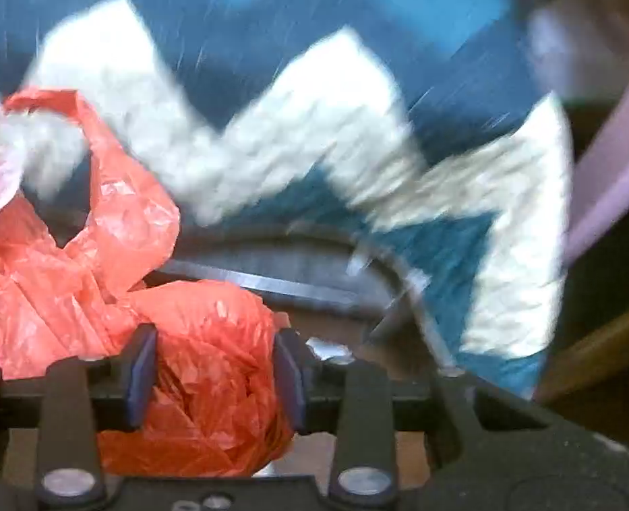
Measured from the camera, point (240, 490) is 0.058 m away.
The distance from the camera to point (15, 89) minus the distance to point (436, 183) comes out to -0.077 m.
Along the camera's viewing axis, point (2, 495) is 0.046 m out.
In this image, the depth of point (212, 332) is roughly 0.136 m.
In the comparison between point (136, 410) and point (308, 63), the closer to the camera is point (136, 410).
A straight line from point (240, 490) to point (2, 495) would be 0.030 m long.
